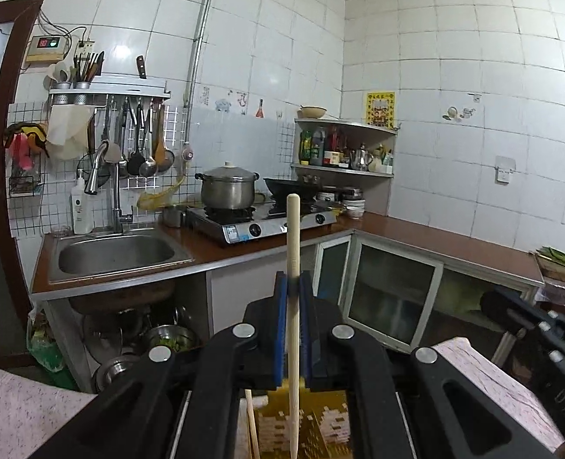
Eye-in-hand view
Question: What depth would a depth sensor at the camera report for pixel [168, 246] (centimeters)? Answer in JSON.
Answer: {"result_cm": 98.0}

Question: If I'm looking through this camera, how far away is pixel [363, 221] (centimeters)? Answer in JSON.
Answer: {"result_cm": 170.0}

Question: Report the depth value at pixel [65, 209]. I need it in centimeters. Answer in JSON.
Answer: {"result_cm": 92.6}

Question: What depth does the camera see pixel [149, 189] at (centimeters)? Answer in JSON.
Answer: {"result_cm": 118.4}

